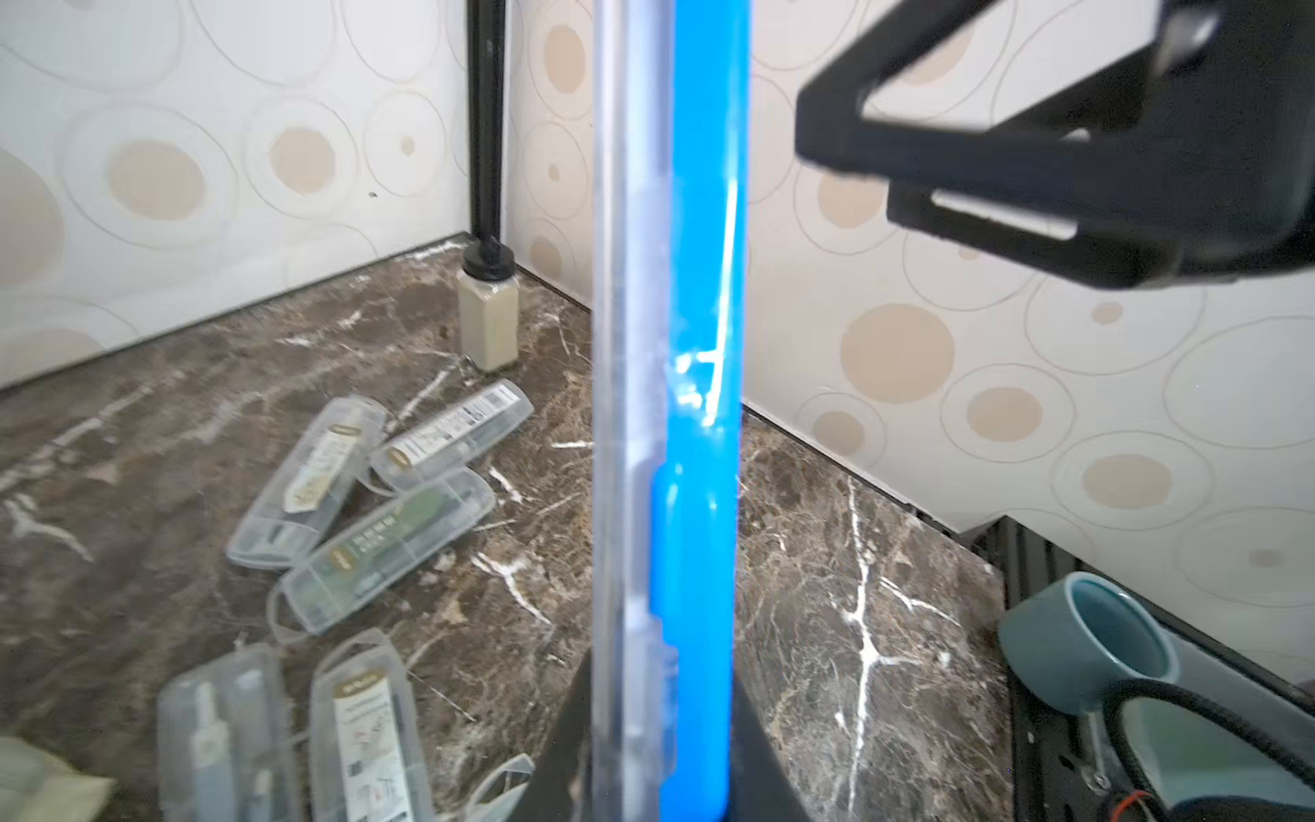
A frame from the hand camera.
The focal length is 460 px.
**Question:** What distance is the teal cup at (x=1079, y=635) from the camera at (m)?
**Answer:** 0.317

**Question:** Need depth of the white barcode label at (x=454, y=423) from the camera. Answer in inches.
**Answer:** 14.6

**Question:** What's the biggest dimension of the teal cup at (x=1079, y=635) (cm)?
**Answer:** 10.1

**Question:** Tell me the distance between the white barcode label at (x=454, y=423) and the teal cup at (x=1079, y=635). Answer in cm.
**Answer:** 47.7

